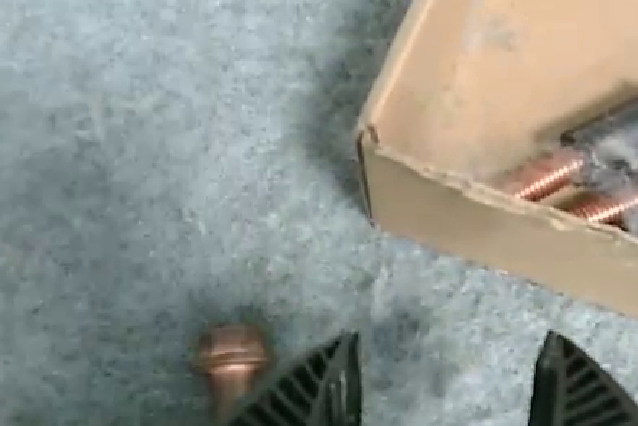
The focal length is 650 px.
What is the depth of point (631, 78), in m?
0.200
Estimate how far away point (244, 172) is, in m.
0.185
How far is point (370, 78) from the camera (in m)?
0.199
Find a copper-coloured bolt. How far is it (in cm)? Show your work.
Pixel: (234, 357)
Edges: (209, 377), (271, 358)
Apparent size = sqrt((271 - 209)^2 + (377 - 358)^2) = 65 px
Physical size ≈ 1.5 cm
Depth = focal length * physical size / apparent size = 650 * 1.5 / 65 = 15.0 cm
